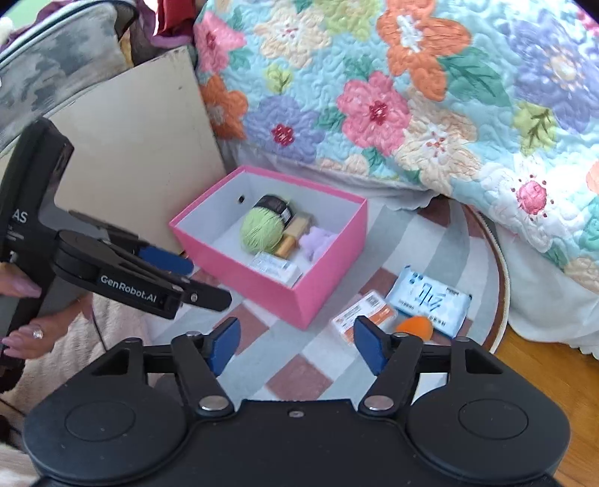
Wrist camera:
From where the camera is, is the wipes pack near (430, 297) the more distant one compared to the green yarn ball near (261, 228)? No
From where the camera is, is point (278, 162) the more distant one compared to the pink box near (330, 284)? Yes
From where the camera is, is point (496, 330) the more distant one compared to the beige panel near (138, 149)? No
From where the camera is, is point (514, 299) the more distant one compared to point (199, 172)? No
From where the camera is, is point (368, 180) the more distant one compared to point (275, 351)? Yes
In three-dimensional space, how far apart are point (278, 162) and the pink box near (330, 284)? Roughly is fine. Don't use digits. Two hundred ninety-one millimetres
